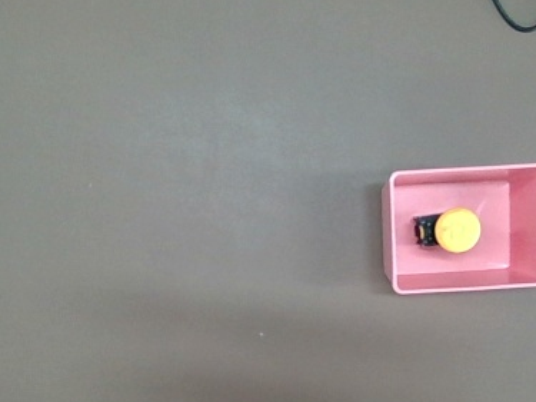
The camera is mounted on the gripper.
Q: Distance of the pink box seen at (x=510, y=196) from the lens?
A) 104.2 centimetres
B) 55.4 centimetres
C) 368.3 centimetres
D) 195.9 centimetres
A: B) 55.4 centimetres
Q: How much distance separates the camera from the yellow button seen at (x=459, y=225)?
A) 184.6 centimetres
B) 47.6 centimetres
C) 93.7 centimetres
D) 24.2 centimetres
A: B) 47.6 centimetres
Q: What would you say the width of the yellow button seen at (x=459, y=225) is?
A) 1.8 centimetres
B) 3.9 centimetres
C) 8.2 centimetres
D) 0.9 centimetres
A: B) 3.9 centimetres
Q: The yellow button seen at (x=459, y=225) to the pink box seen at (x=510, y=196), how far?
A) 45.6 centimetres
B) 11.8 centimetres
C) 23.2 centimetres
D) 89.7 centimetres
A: B) 11.8 centimetres
